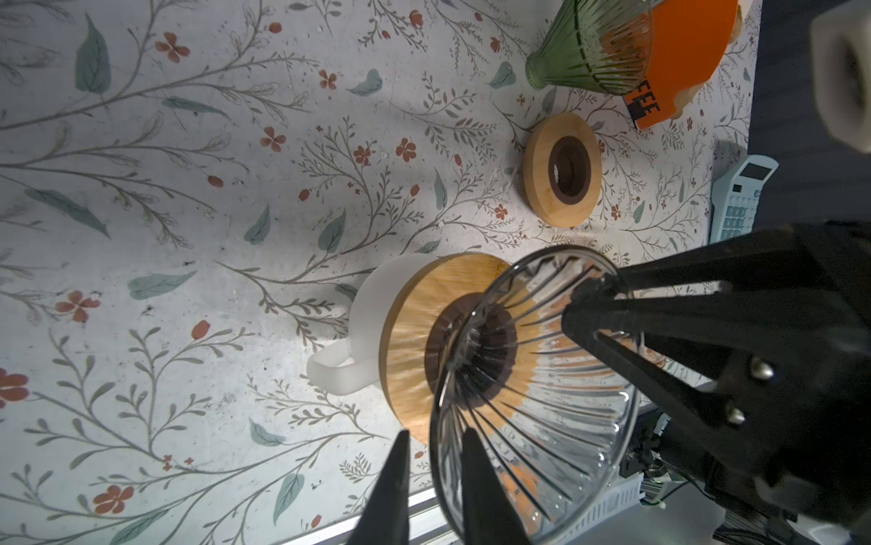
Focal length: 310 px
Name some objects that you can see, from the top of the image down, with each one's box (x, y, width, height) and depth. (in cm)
green glass coffee dripper: [526, 0, 127, 95], 26.9 cm
wooden ring: [524, 112, 78, 116], 31.7 cm
light blue calculator: [710, 155, 69, 88], 47.4 cm
wooden ring: [379, 253, 131, 191], 15.2 cm

